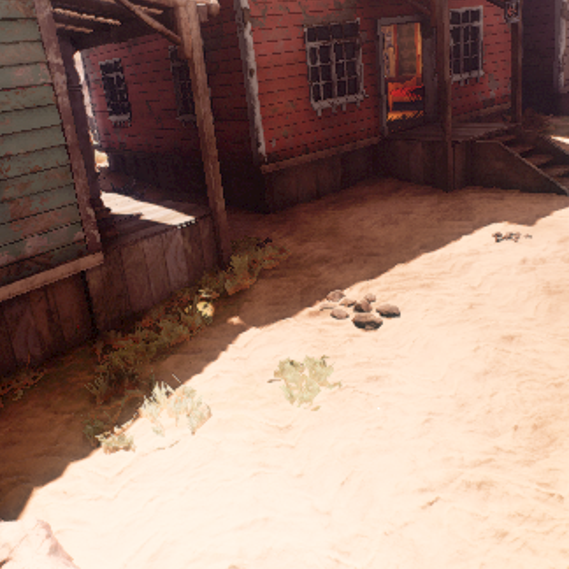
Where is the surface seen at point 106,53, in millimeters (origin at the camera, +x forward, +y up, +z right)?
(13629, 5991, -4624)

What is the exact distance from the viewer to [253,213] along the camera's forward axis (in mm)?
10640

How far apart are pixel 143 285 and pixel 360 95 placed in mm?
6542

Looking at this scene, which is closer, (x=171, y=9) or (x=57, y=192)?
(x=57, y=192)

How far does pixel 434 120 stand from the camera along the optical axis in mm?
12542

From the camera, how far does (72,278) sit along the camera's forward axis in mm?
6230

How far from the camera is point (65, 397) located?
215 inches

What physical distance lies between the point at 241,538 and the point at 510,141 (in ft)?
32.0

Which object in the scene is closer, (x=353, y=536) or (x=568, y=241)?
(x=353, y=536)

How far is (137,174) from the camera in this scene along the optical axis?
1465 cm

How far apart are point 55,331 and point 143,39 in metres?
8.29

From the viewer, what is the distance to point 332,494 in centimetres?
403

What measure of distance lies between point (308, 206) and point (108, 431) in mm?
6744

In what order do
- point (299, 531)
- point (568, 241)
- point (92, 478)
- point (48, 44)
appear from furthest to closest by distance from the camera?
point (568, 241) → point (48, 44) → point (92, 478) → point (299, 531)

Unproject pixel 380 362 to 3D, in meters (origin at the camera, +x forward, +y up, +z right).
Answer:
(5.44, -0.69, 0.86)

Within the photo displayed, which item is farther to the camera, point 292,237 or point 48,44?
point 292,237

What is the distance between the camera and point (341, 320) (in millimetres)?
6209

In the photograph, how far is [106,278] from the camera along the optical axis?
6.42 m

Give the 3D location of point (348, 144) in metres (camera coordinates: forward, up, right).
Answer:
(11.08, 2.82, 1.23)

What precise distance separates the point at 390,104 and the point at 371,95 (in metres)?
4.45

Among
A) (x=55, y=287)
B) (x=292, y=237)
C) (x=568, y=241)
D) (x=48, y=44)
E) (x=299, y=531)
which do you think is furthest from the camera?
(x=292, y=237)

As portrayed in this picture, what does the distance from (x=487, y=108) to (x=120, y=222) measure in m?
10.00

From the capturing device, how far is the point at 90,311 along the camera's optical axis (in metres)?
6.45
